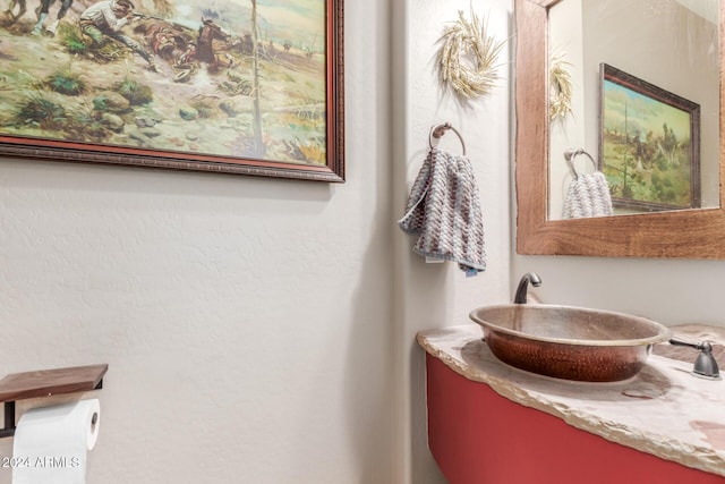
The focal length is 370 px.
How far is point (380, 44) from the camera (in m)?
1.090
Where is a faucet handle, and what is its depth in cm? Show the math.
Location: (701, 359)
Edge pixels: (676, 338), (719, 378)
Size in pixels = sqrt((719 - 676)^2 + (378 - 338)^2) = 59 px
Actual size: about 11.5 cm
Distance = focal length * actual size / size in pixels = 370 * 11.5 / 59 = 72.1 cm
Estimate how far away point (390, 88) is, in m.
1.102
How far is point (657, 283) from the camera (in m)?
0.901
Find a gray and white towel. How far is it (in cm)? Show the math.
Location: (446, 212)
Edge pixels: (433, 149), (461, 269)
Size in pixels = sqrt((461 - 433)^2 + (269 - 149)^2) = 123 px
Actual size: about 33.4 cm
Distance = focal length * actual size / size in pixels = 370 * 33.4 / 123 = 100.5 cm
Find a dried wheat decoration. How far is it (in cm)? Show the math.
Location: (468, 58)
Edge pixels: (460, 10), (469, 99)
Size in pixels = sqrt((469 - 460)^2 + (99 - 10)^2) = 89 px
Actual size: about 26.9 cm
Distance = focal length * actual size / size in pixels = 370 * 26.9 / 89 = 111.8 cm
